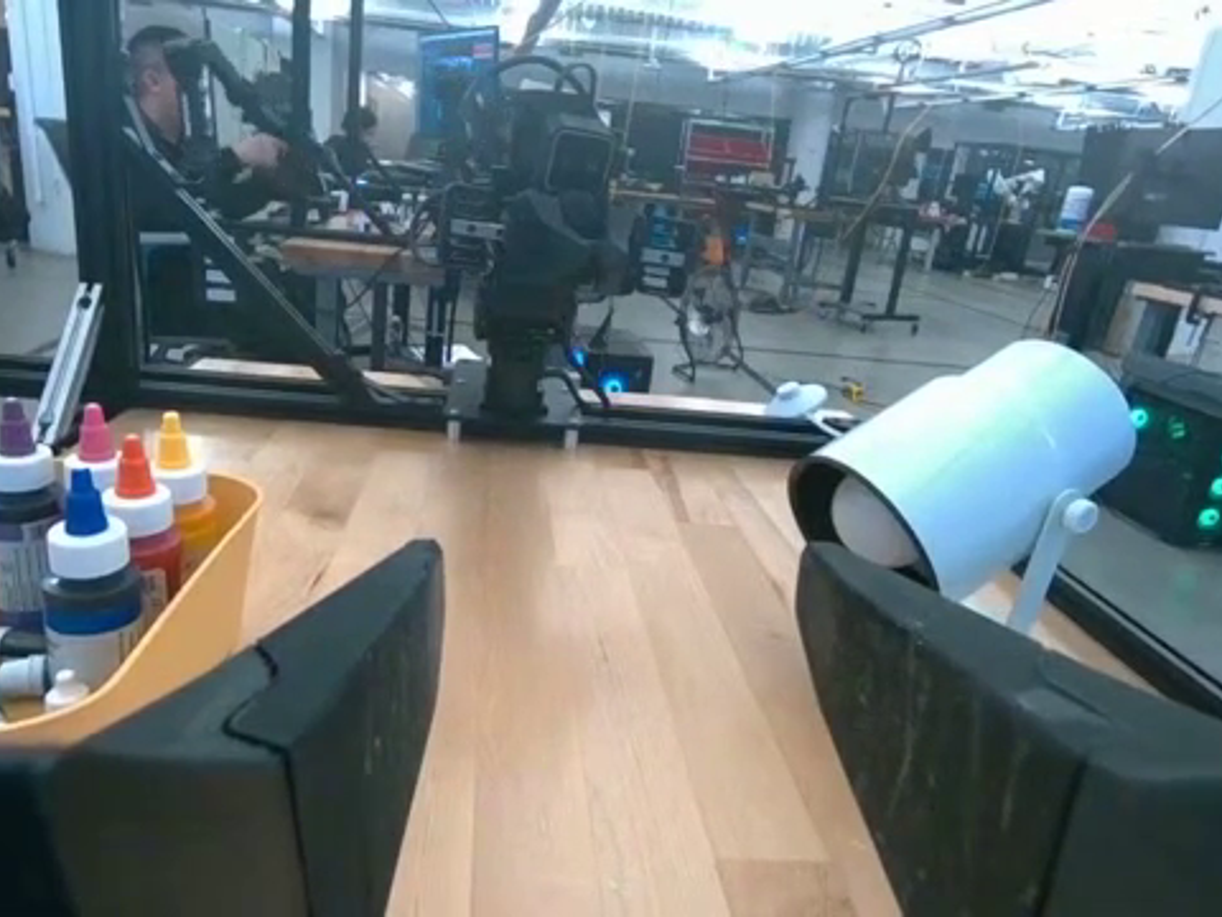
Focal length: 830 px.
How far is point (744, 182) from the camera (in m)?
4.00
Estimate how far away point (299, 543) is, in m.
0.52
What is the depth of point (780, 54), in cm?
387.4
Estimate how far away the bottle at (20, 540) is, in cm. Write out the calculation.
Physical size ≈ 10.3 cm
Opposite edges: (20, 403), (20, 627)
Size in pixels = 627 - 403 = 224 px
Depth = focal length × physical size / size in pixels = 830 × 10.3 / 224 = 38.2 cm
